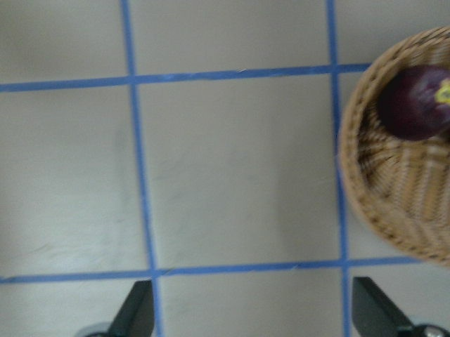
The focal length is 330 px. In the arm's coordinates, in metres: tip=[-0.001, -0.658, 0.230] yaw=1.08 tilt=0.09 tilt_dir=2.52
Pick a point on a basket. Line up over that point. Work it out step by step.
Basket: at (383, 203)
Going straight down, the gripper lands at: (236, 214)
Gap right in the image ≈ 0.169 m
Gap up in the image ≈ 0.010 m
Image right, in the arm's axes = (cos(yaw), sin(yaw)) = (cos(1.08), sin(1.08)) = (0.471, 0.882)
Image up, in the arm's axes = (-sin(yaw), cos(yaw)) = (-0.882, 0.471)
Move = gap right · image right + gap up · image up = 0.169 · (0.471, 0.882) + 0.010 · (-0.882, 0.471) = (0.071, 0.154) m
Target = tip + move = (-0.001, -0.658) + (0.071, 0.154) = (0.070, -0.504) m
Distance to move = √(0.071² + 0.154²) = 0.170 m
Lined up before the move (within 0.02 m)? 0.170 ≥ 0.02, so no
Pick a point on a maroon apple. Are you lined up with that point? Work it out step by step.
Maroon apple: at (415, 102)
Going straight down, the gripper lands at: (236, 214)
Gap right in the image ≈ 0.182 m
Gap up in the image ≈ 0.119 m
Image right, in the arm's axes = (cos(yaw), sin(yaw)) = (cos(1.08), sin(1.08)) = (0.471, 0.882)
Image up, in the arm's axes = (-sin(yaw), cos(yaw)) = (-0.882, 0.471)
Move = gap right · image right + gap up · image up = 0.182 · (0.471, 0.882) + 0.119 · (-0.882, 0.471) = (-0.019, 0.217) m
Target = tip + move = (-0.001, -0.658) + (-0.019, 0.217) = (-0.020, -0.441) m
Distance to move = √((-0.019)² + 0.217²) = 0.218 m
Lined up (within 0.02 m)? 0.218 ≥ 0.02, so no
